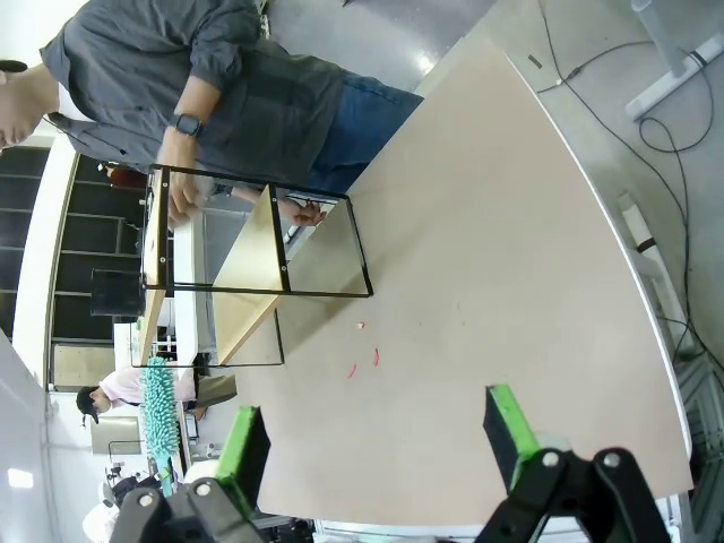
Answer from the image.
the spot at (14, 292) range from camera (m)	4.4
the spot at (473, 74) or the spot at (71, 423) farther away	spot at (71, 423)
depth at the spot at (352, 289) (m)	0.7
